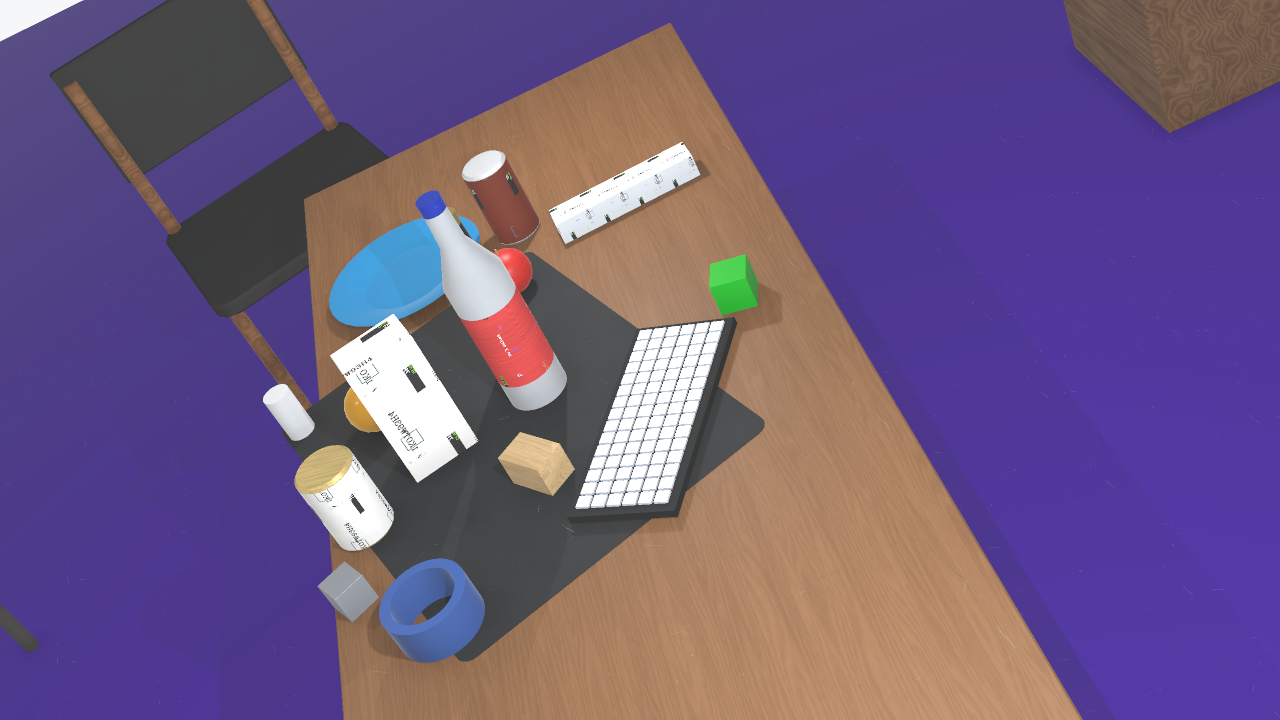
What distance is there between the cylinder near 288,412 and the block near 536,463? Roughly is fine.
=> approx. 0.4 m
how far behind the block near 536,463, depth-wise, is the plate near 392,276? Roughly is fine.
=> approx. 0.5 m
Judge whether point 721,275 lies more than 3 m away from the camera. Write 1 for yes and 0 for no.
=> 0
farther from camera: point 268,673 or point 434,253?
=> point 268,673
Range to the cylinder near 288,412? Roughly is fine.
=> approx. 2.0 m
